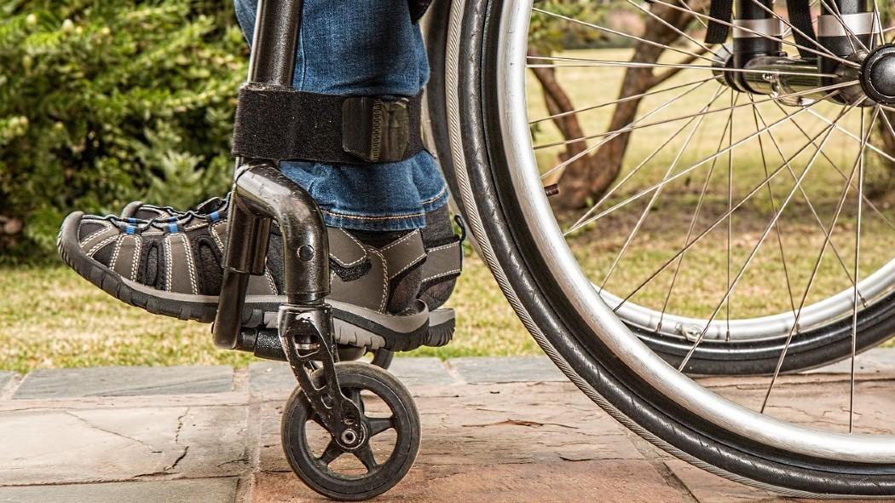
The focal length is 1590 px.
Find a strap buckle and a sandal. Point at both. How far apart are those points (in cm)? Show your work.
Strap buckle: pixel (376, 128), depth ≈ 116.8 cm
Sandal: pixel (195, 275), depth ≈ 118.9 cm
Gap across the image ≈ 17.4 cm
Depth gap = 118.9 - 116.8 = 2.1 cm
Total distance = √(gap across the image² + depth gap²) = √(17.4² + 2.1²) = 17.5 cm
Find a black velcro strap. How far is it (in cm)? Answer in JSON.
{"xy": [324, 126], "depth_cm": 115.0}
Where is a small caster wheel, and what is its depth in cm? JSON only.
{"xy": [370, 451], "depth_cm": 114.1}
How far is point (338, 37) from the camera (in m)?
1.159
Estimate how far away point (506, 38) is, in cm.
108.4
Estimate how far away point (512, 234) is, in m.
1.113
